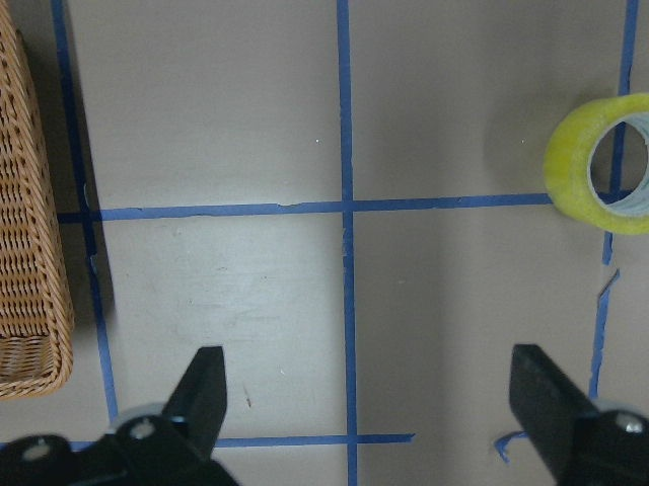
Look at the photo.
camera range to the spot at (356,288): 44.1 cm.
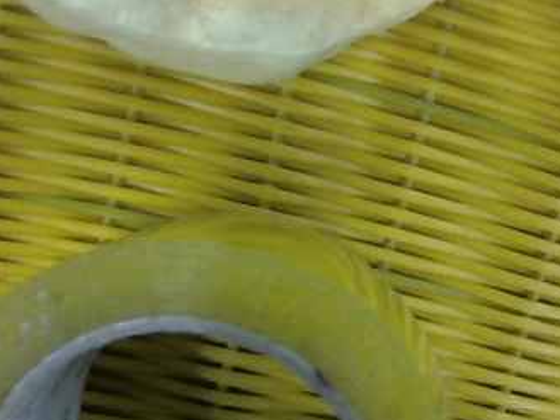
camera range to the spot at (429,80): 18.8 cm.
